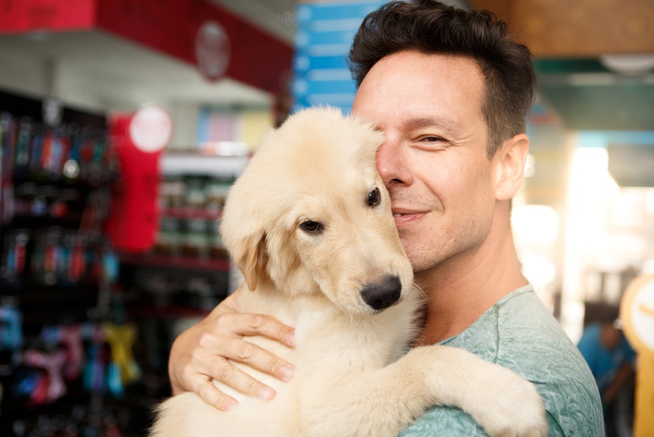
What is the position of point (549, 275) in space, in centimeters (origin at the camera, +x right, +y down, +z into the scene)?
(222, 56, 577)

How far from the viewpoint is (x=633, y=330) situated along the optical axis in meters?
2.43

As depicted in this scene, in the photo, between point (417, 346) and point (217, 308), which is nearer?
point (417, 346)

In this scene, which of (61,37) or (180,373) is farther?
(61,37)

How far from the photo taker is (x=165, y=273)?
20.7 feet

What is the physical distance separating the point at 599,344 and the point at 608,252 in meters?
0.65

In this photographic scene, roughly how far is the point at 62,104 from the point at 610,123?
15.9ft

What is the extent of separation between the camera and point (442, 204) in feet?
5.29

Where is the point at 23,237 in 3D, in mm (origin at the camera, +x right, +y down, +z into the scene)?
(-2570, 158, 4895)

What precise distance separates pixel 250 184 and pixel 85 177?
4.48 m

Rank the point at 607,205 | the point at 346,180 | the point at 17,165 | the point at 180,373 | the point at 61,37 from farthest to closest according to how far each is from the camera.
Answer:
the point at 61,37 → the point at 17,165 → the point at 607,205 → the point at 180,373 → the point at 346,180

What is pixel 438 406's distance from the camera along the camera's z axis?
4.57 feet

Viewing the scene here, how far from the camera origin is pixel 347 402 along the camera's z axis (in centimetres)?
143

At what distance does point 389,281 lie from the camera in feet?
4.74

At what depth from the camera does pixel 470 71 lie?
1.67m

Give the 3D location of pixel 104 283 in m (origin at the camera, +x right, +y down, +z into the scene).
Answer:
(-2.22, 0.64, 5.77)

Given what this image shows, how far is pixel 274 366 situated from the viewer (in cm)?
156

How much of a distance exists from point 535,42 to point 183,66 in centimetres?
712

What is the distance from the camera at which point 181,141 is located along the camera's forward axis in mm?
13820

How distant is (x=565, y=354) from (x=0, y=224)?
184 inches

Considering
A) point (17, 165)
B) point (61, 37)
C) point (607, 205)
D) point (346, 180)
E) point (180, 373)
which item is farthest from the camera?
point (61, 37)

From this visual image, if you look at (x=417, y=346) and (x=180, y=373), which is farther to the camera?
(x=180, y=373)

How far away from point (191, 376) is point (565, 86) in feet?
10.6
